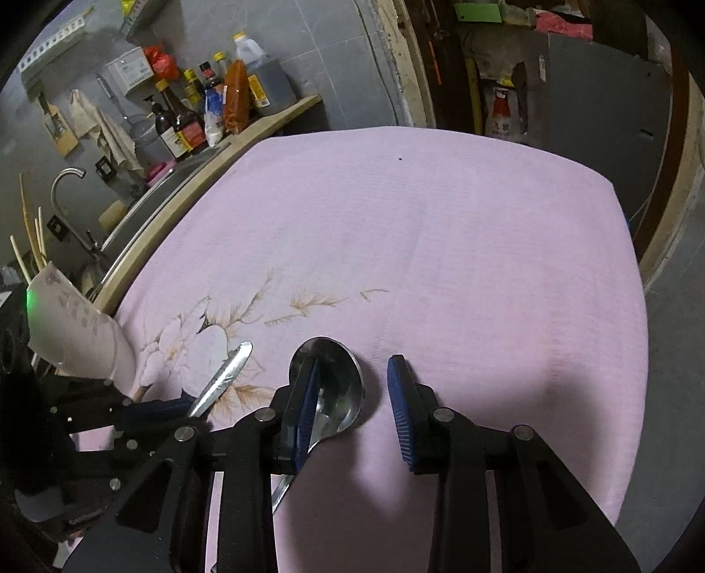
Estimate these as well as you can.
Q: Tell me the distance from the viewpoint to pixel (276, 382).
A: 136 millimetres
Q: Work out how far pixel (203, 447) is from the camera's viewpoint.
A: 64 millimetres
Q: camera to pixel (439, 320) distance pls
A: 127 millimetres
